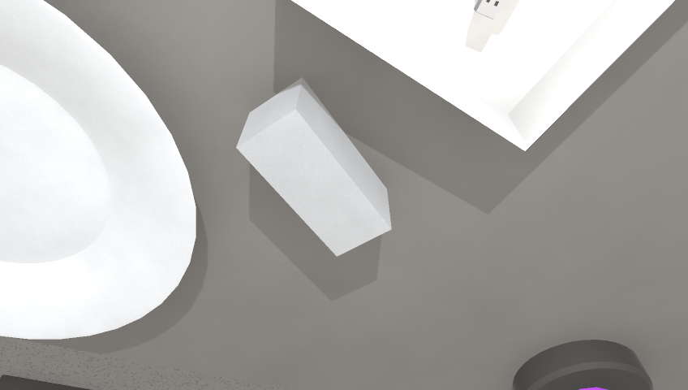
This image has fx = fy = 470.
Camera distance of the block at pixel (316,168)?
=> I'd estimate 20.3 centimeters.
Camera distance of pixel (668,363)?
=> I'd estimate 33.6 centimeters.
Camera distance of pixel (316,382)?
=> I'd estimate 35.2 centimeters.
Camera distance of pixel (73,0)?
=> I'd estimate 19.6 centimeters.
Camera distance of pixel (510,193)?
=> I'd estimate 25.1 centimeters.
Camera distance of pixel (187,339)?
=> I'd estimate 32.4 centimeters.
